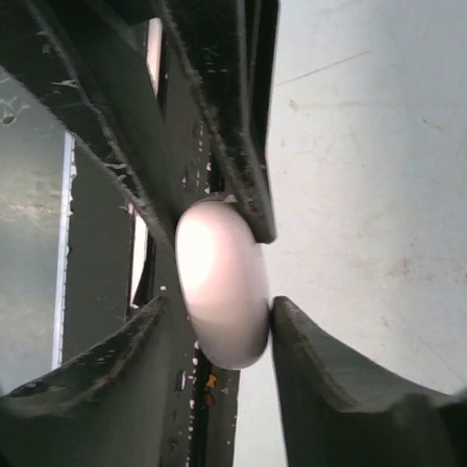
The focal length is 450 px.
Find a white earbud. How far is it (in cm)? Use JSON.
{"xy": [222, 270], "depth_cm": 12.1}
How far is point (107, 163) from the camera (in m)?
0.116
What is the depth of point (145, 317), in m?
0.121
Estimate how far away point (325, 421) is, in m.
0.067
